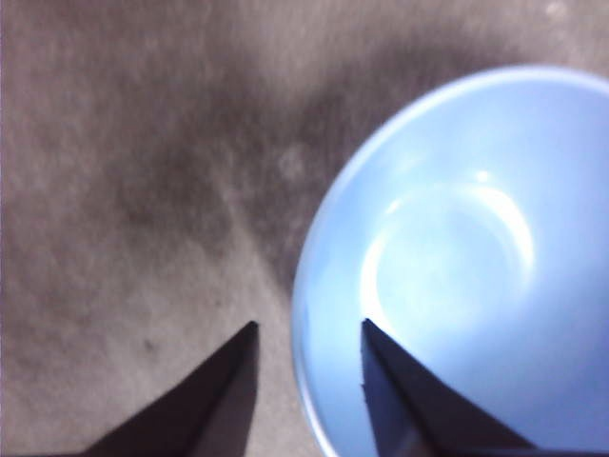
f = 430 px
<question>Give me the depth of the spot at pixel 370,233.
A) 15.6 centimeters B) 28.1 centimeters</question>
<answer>A</answer>
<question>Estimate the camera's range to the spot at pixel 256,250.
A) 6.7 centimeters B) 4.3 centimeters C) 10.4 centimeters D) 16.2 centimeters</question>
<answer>D</answer>
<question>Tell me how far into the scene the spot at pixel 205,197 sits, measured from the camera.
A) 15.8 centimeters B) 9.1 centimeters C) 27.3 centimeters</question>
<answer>A</answer>
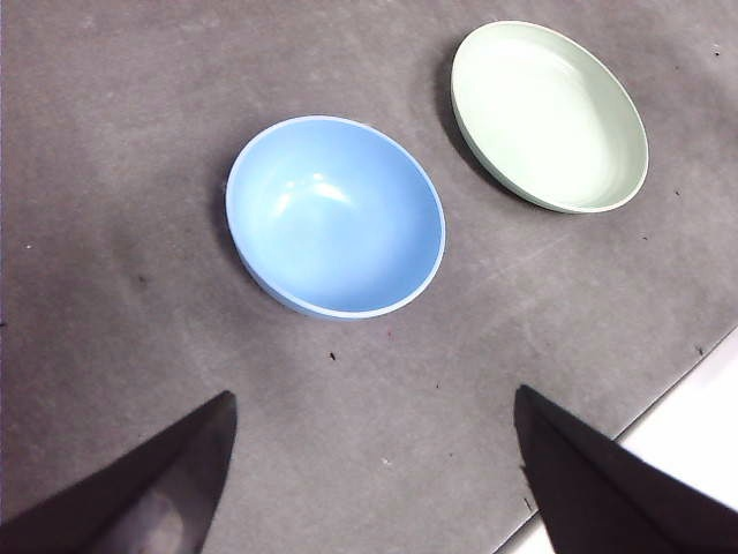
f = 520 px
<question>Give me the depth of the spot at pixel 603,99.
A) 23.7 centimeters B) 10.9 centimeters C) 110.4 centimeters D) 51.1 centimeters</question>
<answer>D</answer>
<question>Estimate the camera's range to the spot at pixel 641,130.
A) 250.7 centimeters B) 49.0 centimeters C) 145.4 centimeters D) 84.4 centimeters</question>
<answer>B</answer>
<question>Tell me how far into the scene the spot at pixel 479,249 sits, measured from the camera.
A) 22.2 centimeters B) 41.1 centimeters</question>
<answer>B</answer>
